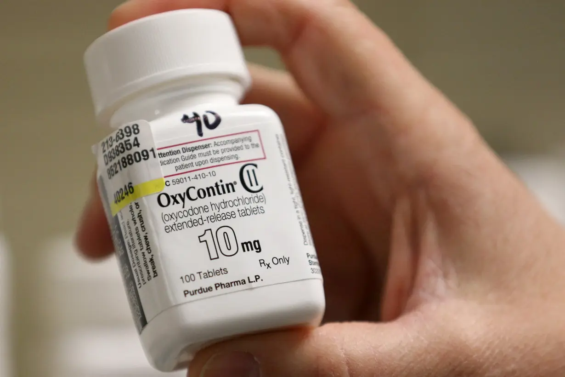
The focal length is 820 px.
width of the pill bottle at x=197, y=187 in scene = 40 millimetres
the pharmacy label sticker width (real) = 18 millimetres
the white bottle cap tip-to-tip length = 34 millimetres
